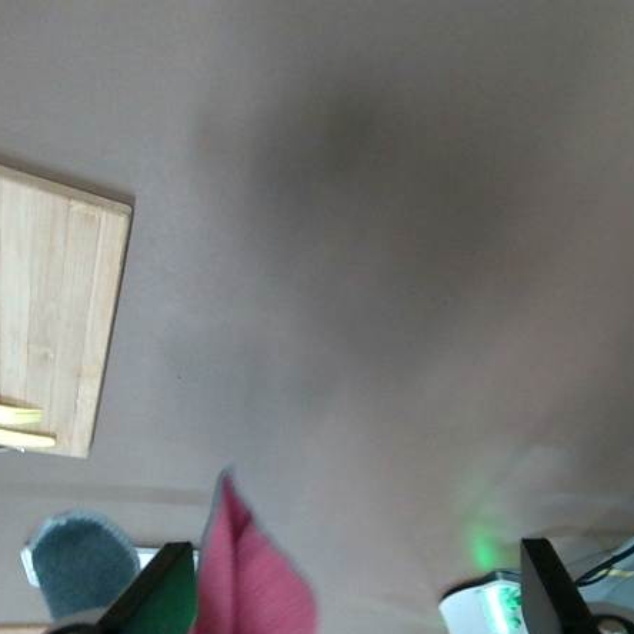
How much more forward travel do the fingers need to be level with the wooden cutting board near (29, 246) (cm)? 28.6cm
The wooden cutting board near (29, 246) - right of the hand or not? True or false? false
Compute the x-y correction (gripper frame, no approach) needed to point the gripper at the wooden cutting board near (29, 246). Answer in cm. 27.7cm to the left, 10.6cm up
